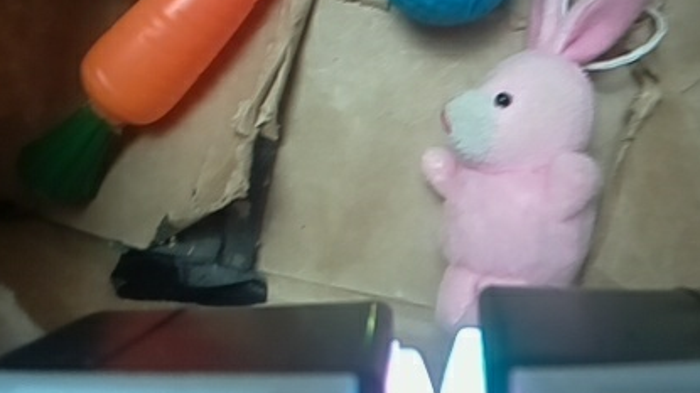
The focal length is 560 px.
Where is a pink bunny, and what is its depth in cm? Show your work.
Pixel: (516, 181)
Endpoints: (442, 120), (585, 154)
Size in pixels = sqrt((585 - 442)**2 + (154 - 120)**2) = 147 px
True size ~ 3.7 cm
Distance = focal length * true size / size in pixels = 560 * 3.7 / 147 = 14.1 cm
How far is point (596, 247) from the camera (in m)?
0.157
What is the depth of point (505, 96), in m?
0.139
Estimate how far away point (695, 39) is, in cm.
15.7
